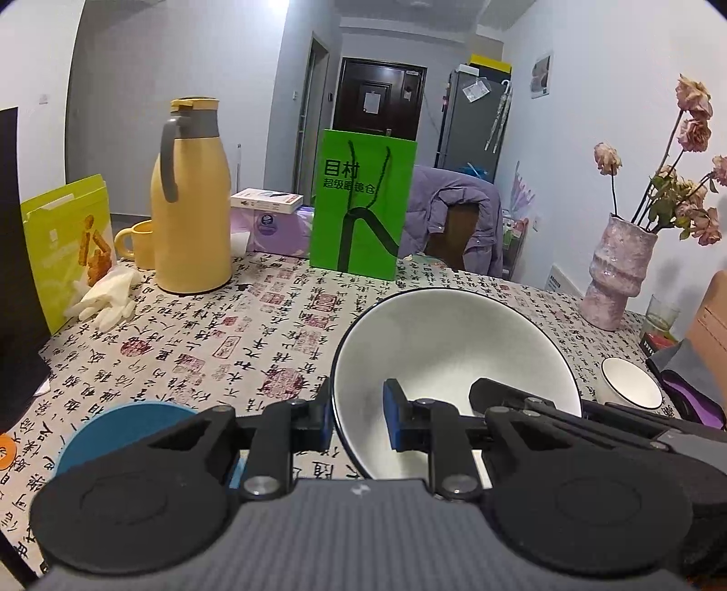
**Question:** Tell me the distance from the viewpoint to the blue plate at pixel (123, 431). Reply in plain English.
**Answer:** Around 0.213 m.

**Question:** how far the yellow thermos at pixel (190, 199) from the blue plate at pixel (123, 431)
Reply in plain English.
**Answer:** Just about 0.357 m.

**Question:** Quick one: depth of the tablecloth at pixel (226, 337)? Reply in plain English.
**Answer:** 0.440 m or so.

**Question:** is the yellow thermos at pixel (190, 199) more distant from the lens than the green paper bag at pixel (364, 205)
Return a boolean.
**Answer:** False

**Question:** Which of these is closer to the viewer: the spot at (131, 192) or the spot at (250, 252)? Reply in plain English.
**Answer:** The spot at (250, 252), I think.

**Question:** How far does the spot at (322, 101) lie from the point of view of this shot? Reply in plain English.
**Answer:** 3.864 m or so.

**Question:** Which one is more distant from the lens: the spot at (627, 348) or the spot at (555, 243)? Reply in plain English.
**Answer:** The spot at (555, 243) is more distant.

**Question:** Can you estimate how far the spot at (627, 348) is from the green paper bag at pixel (364, 205)? Reply in plain English.
**Answer:** About 0.638 m apart.

